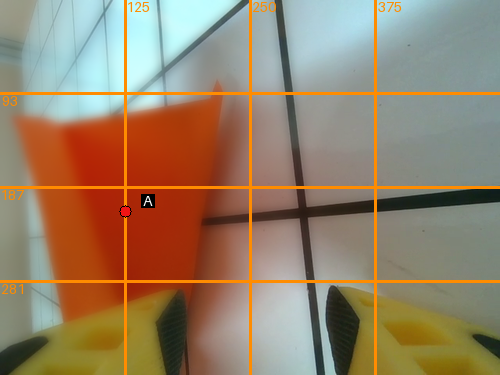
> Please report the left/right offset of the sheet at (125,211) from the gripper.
Left: 67 mm.
